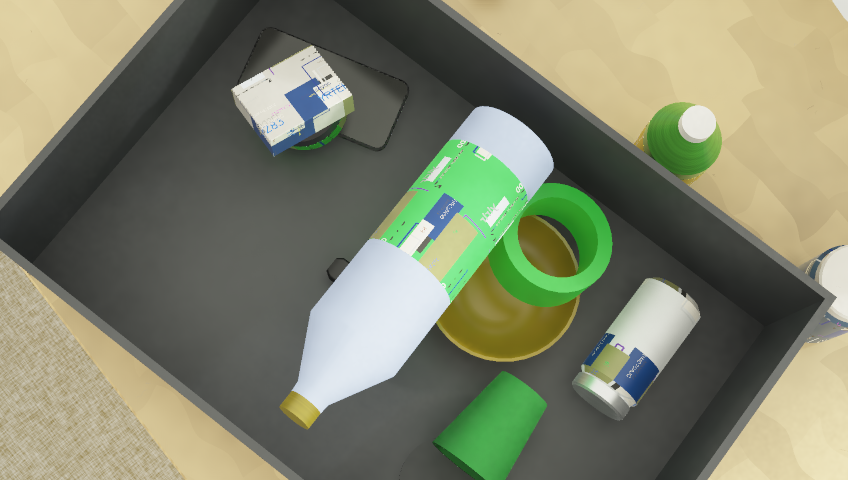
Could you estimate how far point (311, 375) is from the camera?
1099mm

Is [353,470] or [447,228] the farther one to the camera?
[353,470]

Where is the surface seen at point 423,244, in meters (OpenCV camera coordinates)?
(0.000, 0.004, 1.117)

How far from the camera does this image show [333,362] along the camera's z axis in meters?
1.093

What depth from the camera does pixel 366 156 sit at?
1320mm

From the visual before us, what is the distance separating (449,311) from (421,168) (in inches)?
5.70

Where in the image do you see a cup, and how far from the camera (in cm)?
(492, 429), 120.1 cm

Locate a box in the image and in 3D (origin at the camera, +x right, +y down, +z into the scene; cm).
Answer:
(293, 100), at (-11.8, -12.6, 122.8)

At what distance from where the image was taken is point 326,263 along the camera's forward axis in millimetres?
1297

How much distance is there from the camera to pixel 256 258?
1.294 m

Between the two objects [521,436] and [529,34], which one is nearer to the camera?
[521,436]

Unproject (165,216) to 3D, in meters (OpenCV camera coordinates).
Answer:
(-0.246, -0.022, 1.297)

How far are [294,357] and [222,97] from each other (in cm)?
26.4

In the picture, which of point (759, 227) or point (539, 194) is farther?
point (759, 227)

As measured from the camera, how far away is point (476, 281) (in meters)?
1.298

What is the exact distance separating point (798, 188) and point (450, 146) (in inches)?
15.33

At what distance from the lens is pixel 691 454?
3.934ft

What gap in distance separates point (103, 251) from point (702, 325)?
1.886 feet

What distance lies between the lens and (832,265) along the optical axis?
1.193m
